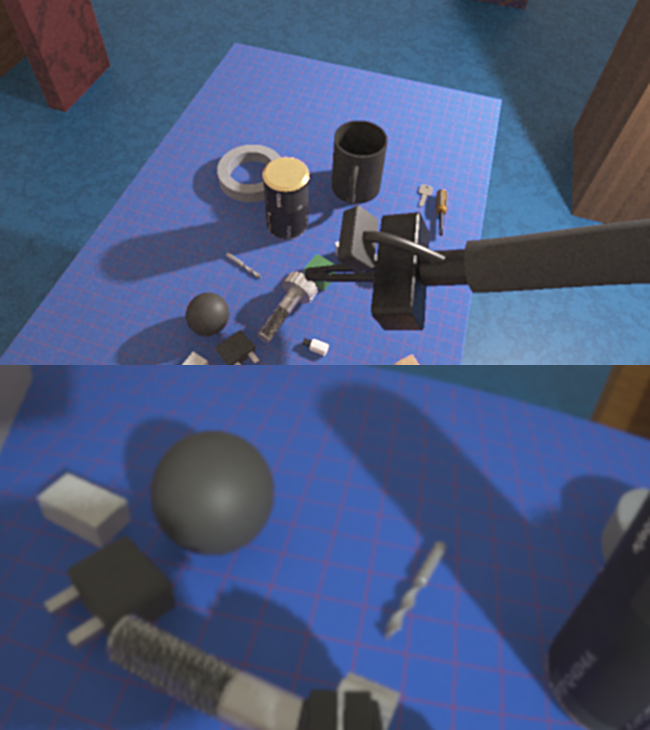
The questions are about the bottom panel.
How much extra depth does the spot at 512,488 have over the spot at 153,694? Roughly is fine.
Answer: About 5 inches.
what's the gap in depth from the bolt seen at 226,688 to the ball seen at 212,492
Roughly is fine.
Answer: About 2 inches.
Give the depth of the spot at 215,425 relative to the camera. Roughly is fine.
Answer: About 13 inches.
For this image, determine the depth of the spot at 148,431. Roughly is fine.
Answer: About 12 inches.
